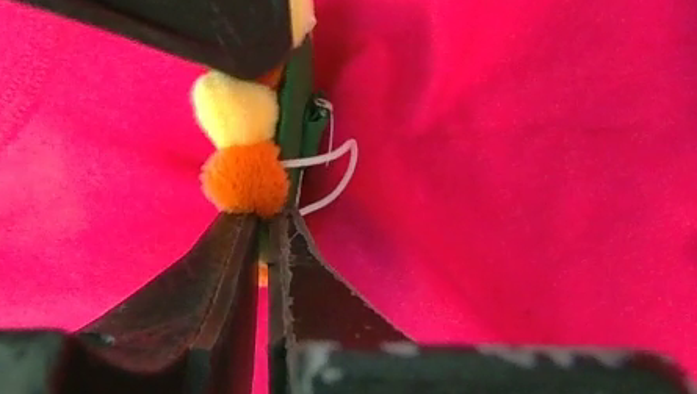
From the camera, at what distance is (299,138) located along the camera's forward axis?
0.152m

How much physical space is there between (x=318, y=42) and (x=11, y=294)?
0.131 metres

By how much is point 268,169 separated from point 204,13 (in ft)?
0.114

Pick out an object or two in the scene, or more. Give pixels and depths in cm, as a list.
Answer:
- brooch [245,149]: 13.3 cm

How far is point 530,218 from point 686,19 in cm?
5.7

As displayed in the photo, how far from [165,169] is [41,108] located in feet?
0.150

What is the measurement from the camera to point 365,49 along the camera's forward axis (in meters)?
0.172

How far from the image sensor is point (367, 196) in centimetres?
17.9

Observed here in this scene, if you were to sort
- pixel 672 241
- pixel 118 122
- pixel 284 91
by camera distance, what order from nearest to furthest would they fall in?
1. pixel 284 91
2. pixel 672 241
3. pixel 118 122

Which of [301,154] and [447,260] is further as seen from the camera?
[447,260]

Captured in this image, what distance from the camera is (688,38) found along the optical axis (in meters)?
0.156

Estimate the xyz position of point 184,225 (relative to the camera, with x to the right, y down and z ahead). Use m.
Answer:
(-0.048, 0.008, 0.195)

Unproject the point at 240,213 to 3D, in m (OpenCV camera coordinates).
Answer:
(-0.021, 0.003, 0.132)

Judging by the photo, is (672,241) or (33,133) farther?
(33,133)

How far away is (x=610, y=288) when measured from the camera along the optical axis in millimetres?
172

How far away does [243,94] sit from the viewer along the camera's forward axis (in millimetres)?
132

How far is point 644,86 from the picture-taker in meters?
0.160

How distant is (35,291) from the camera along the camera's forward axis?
0.212 m
